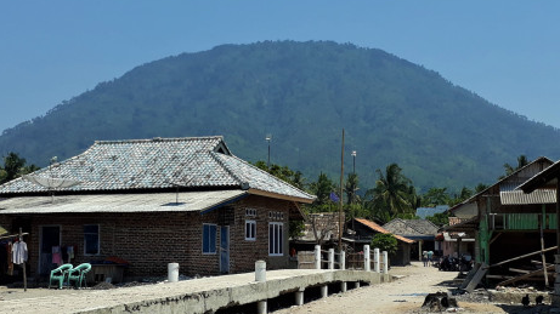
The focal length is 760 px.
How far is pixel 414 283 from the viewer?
30897mm

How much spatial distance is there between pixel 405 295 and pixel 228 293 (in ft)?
28.6

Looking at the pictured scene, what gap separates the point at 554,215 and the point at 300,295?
10.3m

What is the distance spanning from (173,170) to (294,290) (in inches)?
440

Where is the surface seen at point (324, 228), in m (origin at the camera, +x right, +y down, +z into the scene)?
(3.23, 5.15, 54.21)

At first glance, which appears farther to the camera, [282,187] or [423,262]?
[423,262]

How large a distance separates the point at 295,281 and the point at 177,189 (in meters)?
9.00

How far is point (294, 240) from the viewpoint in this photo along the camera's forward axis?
170ft

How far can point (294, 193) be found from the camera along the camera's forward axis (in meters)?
30.6

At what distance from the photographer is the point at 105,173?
30231mm

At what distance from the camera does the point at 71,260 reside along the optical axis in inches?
997

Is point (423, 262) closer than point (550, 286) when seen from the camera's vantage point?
No

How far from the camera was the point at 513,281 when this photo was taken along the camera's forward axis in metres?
24.4

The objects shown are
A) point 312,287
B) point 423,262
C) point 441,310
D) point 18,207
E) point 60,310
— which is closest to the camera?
point 60,310

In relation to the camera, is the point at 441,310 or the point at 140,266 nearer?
the point at 441,310

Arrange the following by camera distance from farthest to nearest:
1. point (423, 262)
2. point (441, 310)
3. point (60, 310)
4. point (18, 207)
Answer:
point (423, 262), point (18, 207), point (441, 310), point (60, 310)

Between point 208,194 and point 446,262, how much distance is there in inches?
917

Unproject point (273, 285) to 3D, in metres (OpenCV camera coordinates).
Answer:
(-0.14, 3.06, 17.95)

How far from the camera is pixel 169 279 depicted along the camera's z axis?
2015 centimetres

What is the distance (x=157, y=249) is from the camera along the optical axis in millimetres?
24817

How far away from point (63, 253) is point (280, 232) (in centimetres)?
899

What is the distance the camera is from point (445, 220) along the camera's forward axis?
256 ft

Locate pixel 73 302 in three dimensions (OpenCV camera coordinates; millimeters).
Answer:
(-3416, 2426, 12790)
